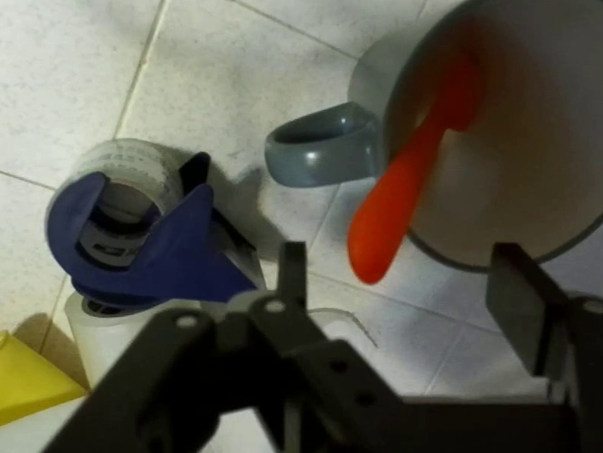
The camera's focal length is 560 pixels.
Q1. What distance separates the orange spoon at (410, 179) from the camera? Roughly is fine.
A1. 0.17 metres.

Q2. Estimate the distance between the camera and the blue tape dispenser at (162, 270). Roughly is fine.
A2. 0.22 metres.

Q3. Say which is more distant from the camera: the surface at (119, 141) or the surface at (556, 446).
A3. The surface at (119, 141).

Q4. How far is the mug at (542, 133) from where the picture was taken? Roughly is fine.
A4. 0.22 metres.

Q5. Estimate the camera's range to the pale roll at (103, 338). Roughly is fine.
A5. 0.23 metres.

